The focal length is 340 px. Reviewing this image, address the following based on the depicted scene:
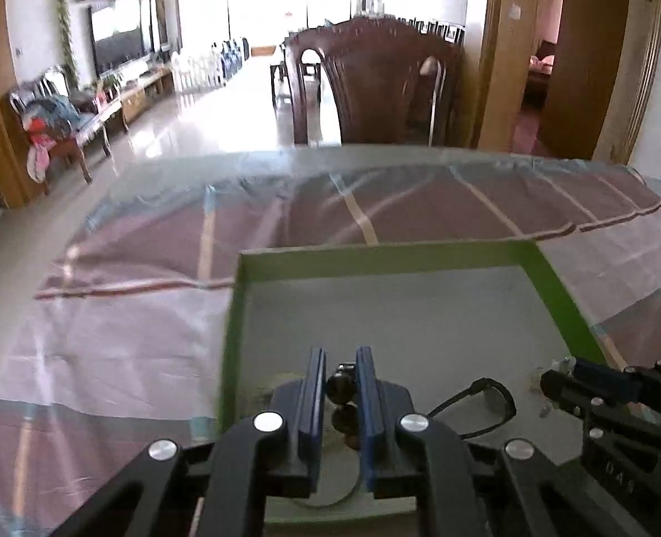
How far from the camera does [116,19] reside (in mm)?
2778

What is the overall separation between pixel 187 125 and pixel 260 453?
3.484 meters

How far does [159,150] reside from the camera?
252.0 centimetres

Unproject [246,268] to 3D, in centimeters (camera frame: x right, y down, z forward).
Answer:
(-7.1, 0.0, 28.4)

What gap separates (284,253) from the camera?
28.1 centimetres

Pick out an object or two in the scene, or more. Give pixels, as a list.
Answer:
- dark bead bracelet (342,389)

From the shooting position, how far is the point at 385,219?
17.12 inches

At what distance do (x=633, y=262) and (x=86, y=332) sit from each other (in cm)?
74.3

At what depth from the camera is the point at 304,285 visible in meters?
0.306

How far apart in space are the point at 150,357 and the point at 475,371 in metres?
0.295

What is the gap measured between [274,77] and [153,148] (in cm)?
153.6

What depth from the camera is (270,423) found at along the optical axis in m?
0.076

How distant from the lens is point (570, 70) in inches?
82.70

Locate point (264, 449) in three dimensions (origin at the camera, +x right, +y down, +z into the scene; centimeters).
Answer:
(-1.5, 4.1, 7.0)

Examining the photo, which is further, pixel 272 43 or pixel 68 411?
pixel 272 43

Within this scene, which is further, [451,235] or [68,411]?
[451,235]

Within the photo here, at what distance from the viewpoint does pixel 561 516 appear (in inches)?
1.76

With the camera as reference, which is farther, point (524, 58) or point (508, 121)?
point (508, 121)
